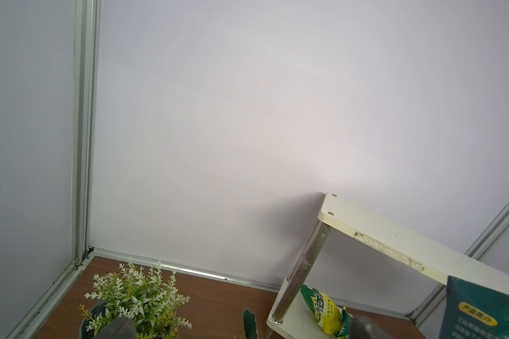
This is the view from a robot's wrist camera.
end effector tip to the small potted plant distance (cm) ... 30.8
